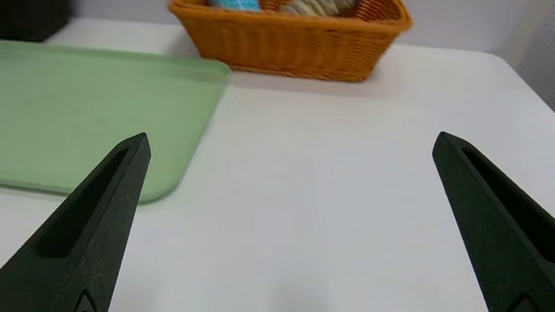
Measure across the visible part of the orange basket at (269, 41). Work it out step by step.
Actual span ≈ 25.5 cm
Opposite edges: (178, 18), (397, 36)
Span in pixels = sqrt((397 - 178)^2 + (36 - 18)^2) = 220 px
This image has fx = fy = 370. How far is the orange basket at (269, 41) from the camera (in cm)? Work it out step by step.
Depth = focal length * actual span / span in pixels = 370 * 25.5 / 220 = 42.9 cm
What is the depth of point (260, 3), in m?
0.575
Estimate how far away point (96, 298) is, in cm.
8.5
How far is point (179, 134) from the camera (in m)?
0.375
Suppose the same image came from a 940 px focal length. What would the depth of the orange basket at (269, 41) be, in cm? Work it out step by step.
Depth = focal length * actual span / span in pixels = 940 * 25.5 / 220 = 109.0 cm
